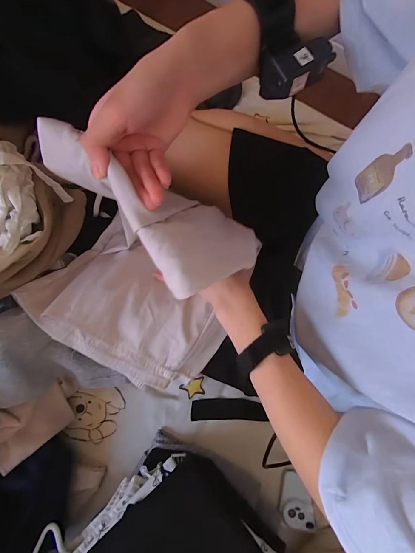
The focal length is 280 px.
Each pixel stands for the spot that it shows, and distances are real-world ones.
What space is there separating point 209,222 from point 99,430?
0.382 m

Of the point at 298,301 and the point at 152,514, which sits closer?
the point at 298,301

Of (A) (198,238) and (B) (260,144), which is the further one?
(B) (260,144)

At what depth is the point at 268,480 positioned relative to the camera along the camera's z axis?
419 mm

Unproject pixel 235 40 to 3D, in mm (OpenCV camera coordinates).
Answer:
(24, -197, 231)

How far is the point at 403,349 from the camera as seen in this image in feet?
0.669

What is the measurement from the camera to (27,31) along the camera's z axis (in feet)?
1.344

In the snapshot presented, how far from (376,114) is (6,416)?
0.537 meters

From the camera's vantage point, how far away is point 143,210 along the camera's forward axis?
9.36 inches

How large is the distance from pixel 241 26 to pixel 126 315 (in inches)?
12.67

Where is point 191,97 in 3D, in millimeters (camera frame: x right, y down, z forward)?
(-14, -156, 240)

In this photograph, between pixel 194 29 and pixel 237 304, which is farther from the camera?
pixel 237 304

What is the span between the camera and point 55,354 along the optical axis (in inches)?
15.82

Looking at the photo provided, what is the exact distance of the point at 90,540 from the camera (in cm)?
33.6

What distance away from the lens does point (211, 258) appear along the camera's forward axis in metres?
0.260

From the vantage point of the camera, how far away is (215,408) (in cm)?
45.2

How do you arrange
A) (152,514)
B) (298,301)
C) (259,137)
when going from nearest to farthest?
(298,301)
(152,514)
(259,137)

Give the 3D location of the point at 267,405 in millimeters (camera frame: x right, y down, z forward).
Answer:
(58, 125, 269)

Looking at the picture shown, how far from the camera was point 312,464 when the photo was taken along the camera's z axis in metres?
0.242

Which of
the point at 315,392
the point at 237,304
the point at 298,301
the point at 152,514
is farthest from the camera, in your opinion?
the point at 152,514

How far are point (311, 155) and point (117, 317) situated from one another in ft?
1.307

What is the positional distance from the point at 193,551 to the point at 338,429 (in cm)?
29.7

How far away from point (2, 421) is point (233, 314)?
0.333 meters
